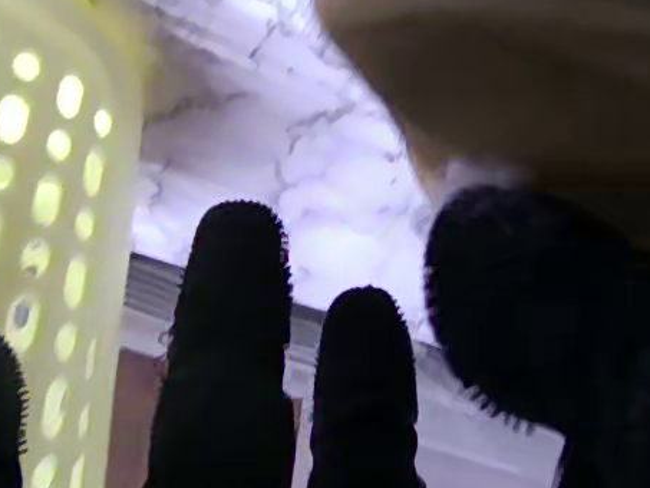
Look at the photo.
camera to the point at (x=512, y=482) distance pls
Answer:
About 72.5 centimetres.
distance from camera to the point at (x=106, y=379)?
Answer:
About 24.8 centimetres.
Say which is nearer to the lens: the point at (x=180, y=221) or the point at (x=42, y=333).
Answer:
The point at (x=42, y=333).
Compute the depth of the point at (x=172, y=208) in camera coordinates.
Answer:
About 42.1 centimetres.
